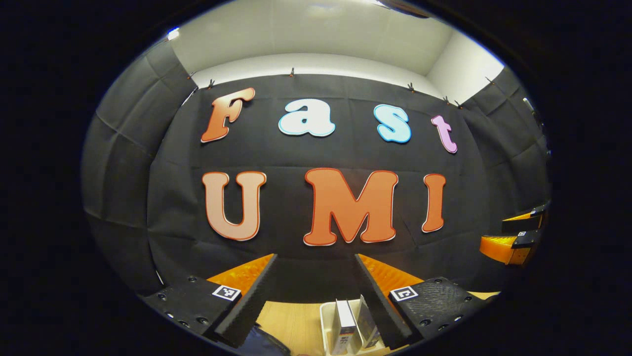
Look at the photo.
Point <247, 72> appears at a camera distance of 0.68 m.
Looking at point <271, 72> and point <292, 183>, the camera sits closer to point <292, 183>.
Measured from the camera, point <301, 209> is 0.55 m away.
